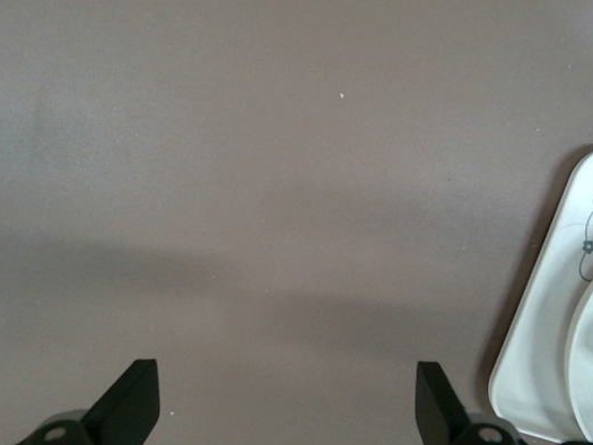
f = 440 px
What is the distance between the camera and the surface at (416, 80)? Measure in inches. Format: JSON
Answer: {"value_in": 11.4}
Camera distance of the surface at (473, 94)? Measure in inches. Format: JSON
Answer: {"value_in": 11.5}
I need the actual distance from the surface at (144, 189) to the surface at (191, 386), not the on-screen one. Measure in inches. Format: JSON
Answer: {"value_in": 5.4}
